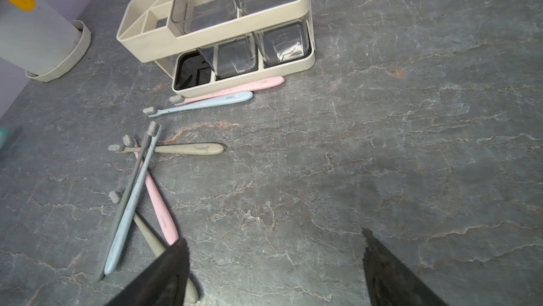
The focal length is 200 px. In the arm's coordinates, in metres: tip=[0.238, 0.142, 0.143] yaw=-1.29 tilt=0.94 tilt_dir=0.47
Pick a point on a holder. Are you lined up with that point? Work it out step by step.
Holder: pixel (222, 35)
Going straight down, the gripper lands at: (307, 247)
Error right in the picture ~ -0.075 m
Error up in the picture ~ 0.207 m
Picture right, in the arm's axes = (cos(yaw), sin(yaw)) = (cos(-1.29), sin(-1.29)) = (0.277, -0.961)
Picture up, in the arm's axes = (-sin(yaw), cos(yaw)) = (0.961, 0.277)
Move = error right * picture right + error up * picture up = -0.075 * (0.277, -0.961) + 0.207 * (0.961, 0.277) = (0.178, 0.129) m
Target = tip + move = (0.238, 0.142) + (0.178, 0.129) = (0.416, 0.271) m
Distance to move = sqrt(0.178**2 + 0.129**2) = 0.220 m
Lined up (within 0.02 m)? 0.220 >= 0.02, so no
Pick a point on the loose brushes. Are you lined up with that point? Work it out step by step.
Loose brushes: pixel (137, 188)
Going straight down, the gripper lands at: (307, 247)
Error right in the picture ~ -0.224 m
Error up in the picture ~ 0.065 m
Picture right, in the arm's axes = (cos(yaw), sin(yaw)) = (cos(-1.29), sin(-1.29)) = (0.277, -0.961)
Picture up, in the arm's axes = (-sin(yaw), cos(yaw)) = (0.961, 0.277)
Move = error right * picture right + error up * picture up = -0.224 * (0.277, -0.961) + 0.065 * (0.961, 0.277) = (0.000, 0.233) m
Target = tip + move = (0.238, 0.142) + (0.000, 0.233) = (0.238, 0.375) m
Distance to move = sqrt(0.000**2 + 0.233**2) = 0.233 m
Lined up (within 0.02 m)? 0.233 >= 0.02, so no
